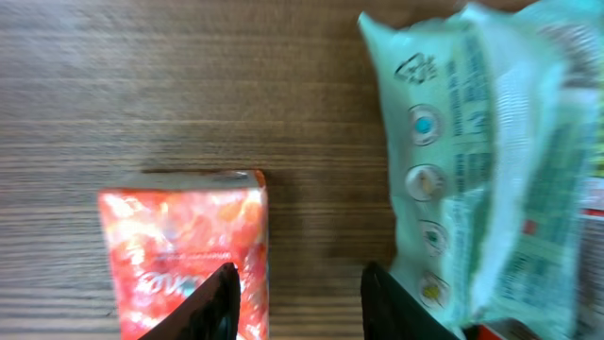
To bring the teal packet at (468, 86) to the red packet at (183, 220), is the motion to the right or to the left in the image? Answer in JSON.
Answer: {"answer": "left"}
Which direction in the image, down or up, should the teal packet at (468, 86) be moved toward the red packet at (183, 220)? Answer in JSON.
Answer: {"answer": "down"}
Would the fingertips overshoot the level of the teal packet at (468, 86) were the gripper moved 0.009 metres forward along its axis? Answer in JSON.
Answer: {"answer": false}
